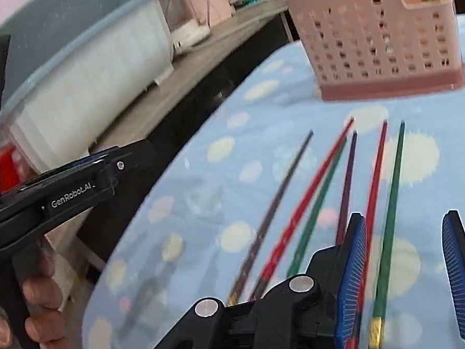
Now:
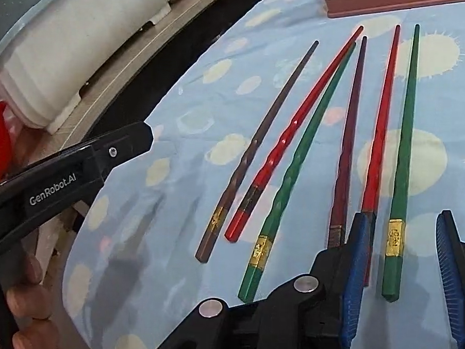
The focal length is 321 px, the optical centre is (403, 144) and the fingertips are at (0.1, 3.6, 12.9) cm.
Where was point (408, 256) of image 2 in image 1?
[386, 348]
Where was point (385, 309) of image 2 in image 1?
out of view
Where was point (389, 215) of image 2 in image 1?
[372, 313]
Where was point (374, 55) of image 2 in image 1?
[363, 154]
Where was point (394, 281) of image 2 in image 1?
out of view
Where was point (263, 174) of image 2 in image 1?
[268, 270]
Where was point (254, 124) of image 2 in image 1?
[258, 216]
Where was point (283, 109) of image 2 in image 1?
[283, 204]
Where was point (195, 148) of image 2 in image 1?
[205, 231]
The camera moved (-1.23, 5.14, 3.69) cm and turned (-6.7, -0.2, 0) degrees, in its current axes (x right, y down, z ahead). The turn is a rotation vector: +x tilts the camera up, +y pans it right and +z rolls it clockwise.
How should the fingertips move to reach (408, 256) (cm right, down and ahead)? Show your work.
In image 1: (386, 348)
Lens distortion: too large to triangulate
Depth ≈ 14.5 cm
Right of the camera ≈ 0.2 cm
Down from the camera ≈ 5.3 cm
From the fingertips = (right, down, depth) − fingertips = (0.2, 5.3, 14.5) − (0.1, 3.6, 12.9) = (0.1, 1.7, 1.6) cm
Would the fingertips close on that exact spot? no
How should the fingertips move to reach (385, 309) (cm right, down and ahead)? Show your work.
In image 1: out of view, so can't triangulate
Depth ≈ 12.9 cm
Right of the camera ≈ -0.8 cm
Down from the camera ≈ 7.4 cm
From the fingertips = (right, down, depth) − fingertips = (-0.8, 7.4, 12.9) − (0.1, 3.6, 12.9) = (-0.9, 3.8, 0.0) cm
Would the fingertips close on that exact spot? no
